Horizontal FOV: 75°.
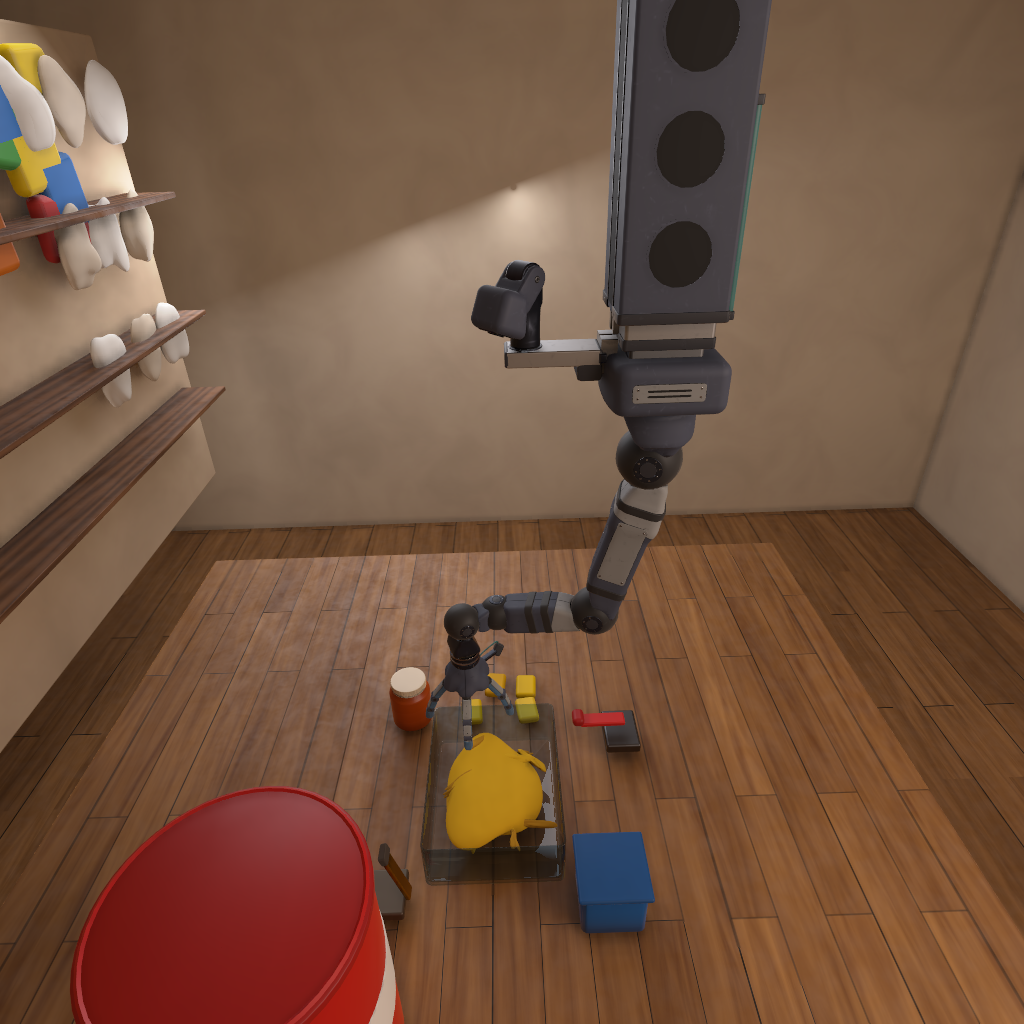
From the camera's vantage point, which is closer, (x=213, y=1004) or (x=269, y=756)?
(x=213, y=1004)

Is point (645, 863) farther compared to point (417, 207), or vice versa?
point (417, 207)

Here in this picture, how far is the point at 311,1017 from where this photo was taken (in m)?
0.773

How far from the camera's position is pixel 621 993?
3.828ft

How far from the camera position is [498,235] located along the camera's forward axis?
312.6cm

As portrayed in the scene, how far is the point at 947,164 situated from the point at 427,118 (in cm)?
232.4

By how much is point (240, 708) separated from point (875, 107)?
3.401 meters

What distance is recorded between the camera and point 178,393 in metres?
2.604

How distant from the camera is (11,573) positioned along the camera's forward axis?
5.218 feet

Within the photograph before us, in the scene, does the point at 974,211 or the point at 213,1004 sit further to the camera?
the point at 974,211

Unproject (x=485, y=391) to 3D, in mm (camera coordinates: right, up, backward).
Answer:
(-139, 632, -3518)

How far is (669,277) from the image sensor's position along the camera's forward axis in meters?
0.882

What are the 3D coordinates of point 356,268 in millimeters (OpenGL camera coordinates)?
(-739, 1157, -3189)

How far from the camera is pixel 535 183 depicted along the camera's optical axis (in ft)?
9.898

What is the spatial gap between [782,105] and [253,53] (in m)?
2.228

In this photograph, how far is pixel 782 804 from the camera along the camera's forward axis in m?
1.472

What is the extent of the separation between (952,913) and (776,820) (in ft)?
1.083

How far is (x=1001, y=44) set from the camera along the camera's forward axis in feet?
9.134

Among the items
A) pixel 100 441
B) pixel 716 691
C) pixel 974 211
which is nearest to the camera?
pixel 716 691

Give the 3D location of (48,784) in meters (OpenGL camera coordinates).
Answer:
(-1.686, -0.992, -2.441)

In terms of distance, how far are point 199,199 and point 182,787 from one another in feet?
8.535

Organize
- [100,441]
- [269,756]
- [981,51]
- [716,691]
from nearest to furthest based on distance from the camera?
[269,756] < [716,691] < [100,441] < [981,51]

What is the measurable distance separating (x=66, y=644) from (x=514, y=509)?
2387 millimetres
